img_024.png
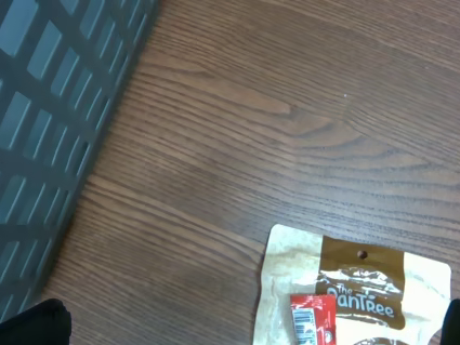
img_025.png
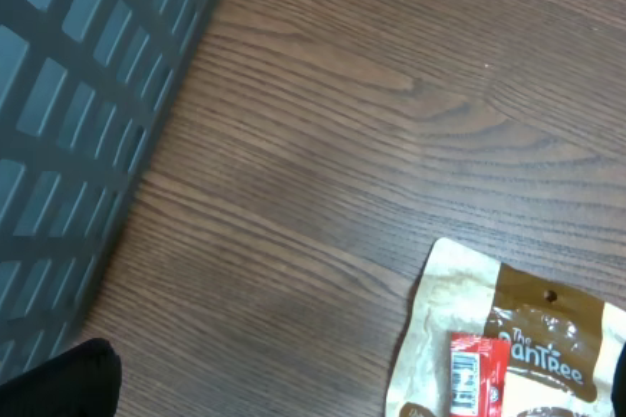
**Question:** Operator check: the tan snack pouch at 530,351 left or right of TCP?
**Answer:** Right

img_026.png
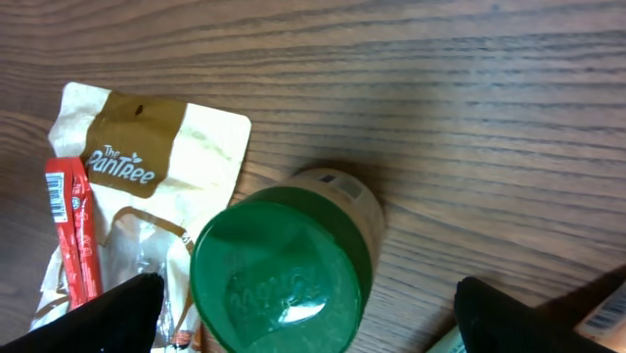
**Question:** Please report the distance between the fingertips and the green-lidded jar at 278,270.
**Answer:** 13 mm

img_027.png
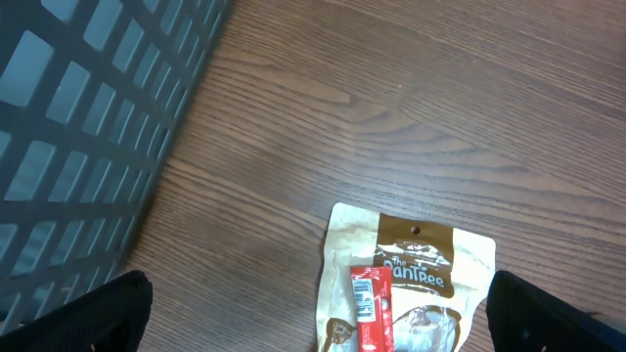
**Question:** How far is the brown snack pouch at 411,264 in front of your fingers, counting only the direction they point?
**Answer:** 141 mm

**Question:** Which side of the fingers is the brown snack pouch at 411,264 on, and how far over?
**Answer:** 83 mm to the right

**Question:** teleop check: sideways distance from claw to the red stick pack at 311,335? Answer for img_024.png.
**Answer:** 44 mm to the right

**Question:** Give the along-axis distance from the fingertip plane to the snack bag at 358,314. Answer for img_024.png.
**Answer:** 128 mm

